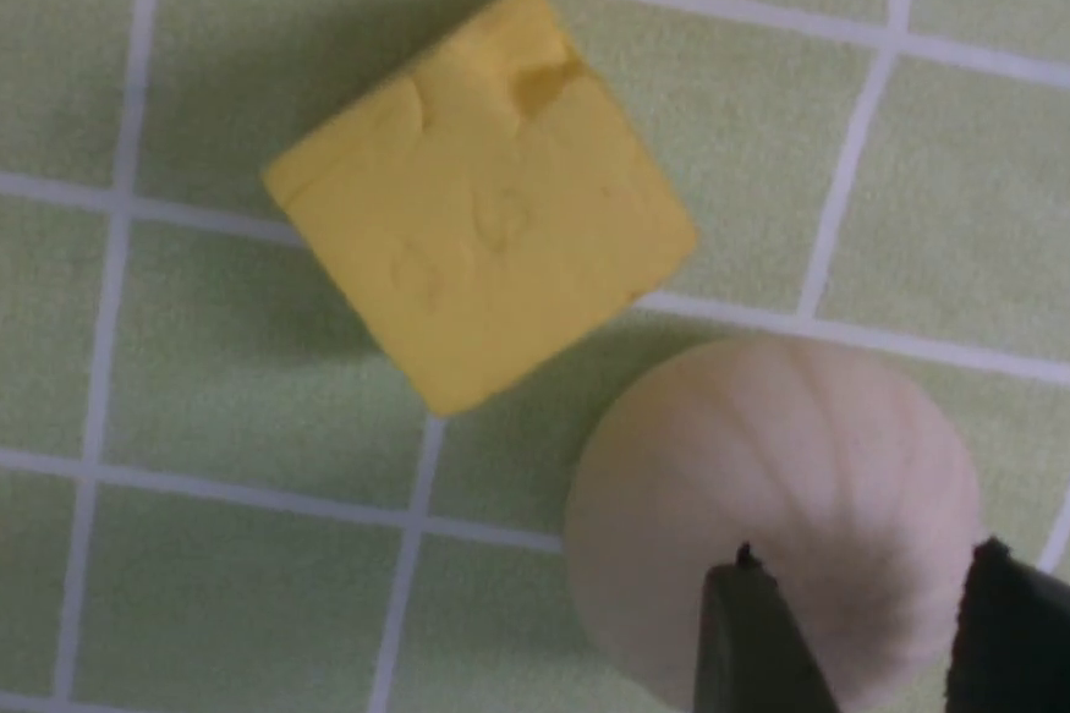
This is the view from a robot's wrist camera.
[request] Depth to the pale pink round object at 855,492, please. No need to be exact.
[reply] ~5 inches.
